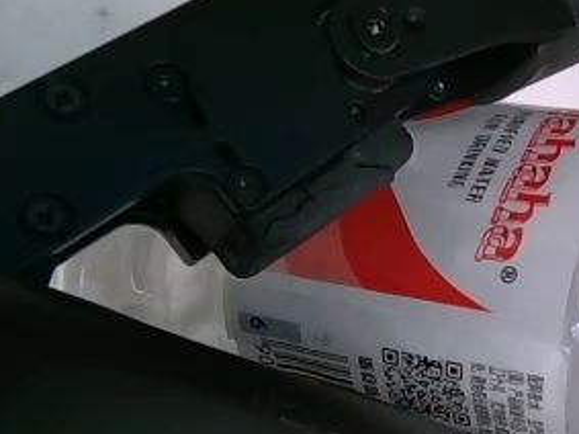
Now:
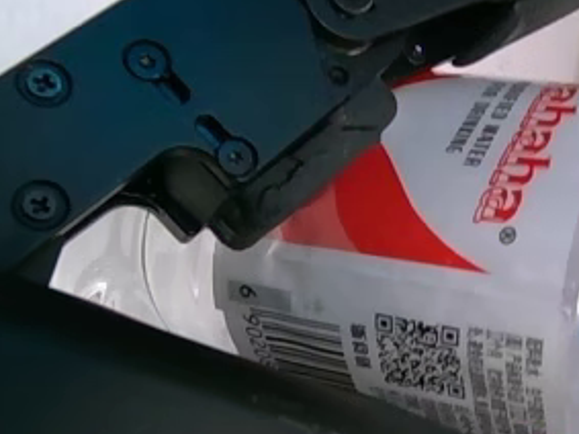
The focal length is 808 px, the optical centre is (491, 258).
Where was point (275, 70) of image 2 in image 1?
moved
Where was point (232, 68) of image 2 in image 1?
moved
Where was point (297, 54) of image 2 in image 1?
moved
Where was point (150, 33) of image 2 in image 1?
on the gripper
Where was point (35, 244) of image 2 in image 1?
on the gripper
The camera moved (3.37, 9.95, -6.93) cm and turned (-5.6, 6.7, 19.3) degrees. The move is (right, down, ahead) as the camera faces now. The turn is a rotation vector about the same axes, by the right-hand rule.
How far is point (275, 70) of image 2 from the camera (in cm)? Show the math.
In image 1: it moved, so can't triangulate
Estimated depth ≈ 8.0 cm
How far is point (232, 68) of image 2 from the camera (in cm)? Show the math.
In image 1: it moved, so can't triangulate
Estimated depth ≈ 7.8 cm
